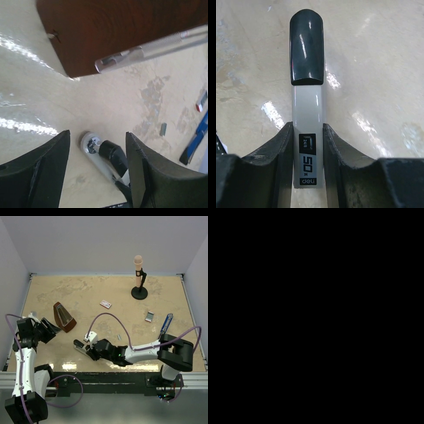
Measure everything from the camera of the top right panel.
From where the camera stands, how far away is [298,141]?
12.5 centimetres

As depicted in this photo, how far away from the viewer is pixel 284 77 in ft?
0.67

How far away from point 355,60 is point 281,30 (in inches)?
3.99

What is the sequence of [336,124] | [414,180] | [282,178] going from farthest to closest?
[336,124]
[282,178]
[414,180]

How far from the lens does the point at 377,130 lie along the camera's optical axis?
187mm

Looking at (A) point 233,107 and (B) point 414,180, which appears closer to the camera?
(B) point 414,180

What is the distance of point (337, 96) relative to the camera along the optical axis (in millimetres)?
196

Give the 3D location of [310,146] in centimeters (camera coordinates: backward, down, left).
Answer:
(-12.5, 3.1, 0.7)

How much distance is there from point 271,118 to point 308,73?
9.5cm

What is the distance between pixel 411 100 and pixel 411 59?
4.6 centimetres

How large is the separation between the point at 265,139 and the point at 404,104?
0.528 ft

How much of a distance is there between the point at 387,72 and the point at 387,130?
0.06 m

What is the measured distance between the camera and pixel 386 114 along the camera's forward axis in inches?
7.46

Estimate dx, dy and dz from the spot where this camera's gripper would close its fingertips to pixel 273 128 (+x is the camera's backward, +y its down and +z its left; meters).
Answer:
(-0.046, 0.009, 0.044)

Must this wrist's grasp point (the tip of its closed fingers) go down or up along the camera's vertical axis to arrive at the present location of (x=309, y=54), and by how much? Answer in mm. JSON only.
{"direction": "up", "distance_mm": 57}

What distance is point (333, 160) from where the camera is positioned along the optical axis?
0.07 meters

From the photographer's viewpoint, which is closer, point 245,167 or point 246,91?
point 245,167

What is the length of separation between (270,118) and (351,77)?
105 millimetres

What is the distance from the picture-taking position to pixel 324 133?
117 mm

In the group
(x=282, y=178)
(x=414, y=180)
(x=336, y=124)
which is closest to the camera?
(x=414, y=180)

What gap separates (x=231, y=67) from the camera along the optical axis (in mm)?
211

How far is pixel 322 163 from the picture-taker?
12.5cm

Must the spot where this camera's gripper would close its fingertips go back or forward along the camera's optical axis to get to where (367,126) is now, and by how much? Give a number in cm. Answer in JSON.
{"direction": "forward", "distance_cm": 4.0}

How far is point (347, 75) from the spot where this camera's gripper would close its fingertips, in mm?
84

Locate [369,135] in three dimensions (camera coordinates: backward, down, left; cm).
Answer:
(-18.7, 3.4, -5.4)

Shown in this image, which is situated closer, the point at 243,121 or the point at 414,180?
the point at 414,180

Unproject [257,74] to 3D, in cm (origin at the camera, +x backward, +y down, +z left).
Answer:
(-20.7, -3.6, 7.8)
